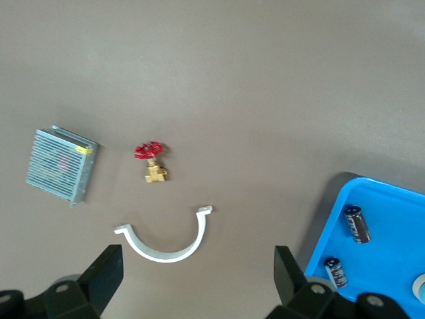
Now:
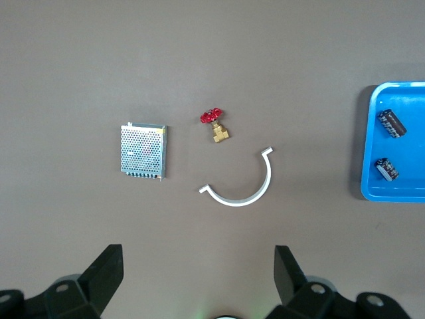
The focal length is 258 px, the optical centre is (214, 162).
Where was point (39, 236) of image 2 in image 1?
out of view
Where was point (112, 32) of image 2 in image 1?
[57, 8]
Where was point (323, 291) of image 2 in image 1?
on the gripper
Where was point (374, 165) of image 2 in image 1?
[324, 264]
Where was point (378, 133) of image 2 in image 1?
[340, 229]
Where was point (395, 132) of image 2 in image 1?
[357, 237]
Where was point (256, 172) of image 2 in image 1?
[188, 228]
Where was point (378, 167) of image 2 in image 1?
[326, 268]
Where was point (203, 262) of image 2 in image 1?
hidden
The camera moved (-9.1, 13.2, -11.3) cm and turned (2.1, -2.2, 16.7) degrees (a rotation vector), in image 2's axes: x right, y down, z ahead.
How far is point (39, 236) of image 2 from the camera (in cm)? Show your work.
Same point in image 1: out of view, so can't triangulate
Depth by eye ≈ 70.2 cm
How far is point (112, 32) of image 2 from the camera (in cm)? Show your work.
Same point in image 1: (57, 8)
Lens distortion: small
Corrected for the turn = (57, 8) rotated by (-2.1, 2.2, -16.7) degrees = (38, 72)
Disparity in x = 38 − 112 = -74 px
Pixels from centre = 38 − 214 = -176 px
Depth = (focal length × move right − pixels from centre × move ahead) ÷ disparity = (258 × (-9.1) − (-176) × (-11.3)) ÷ (-74) = (-2347.8 − 1988.8) ÷ (-74) = -4336.6 ÷ (-74) = 58.6 cm
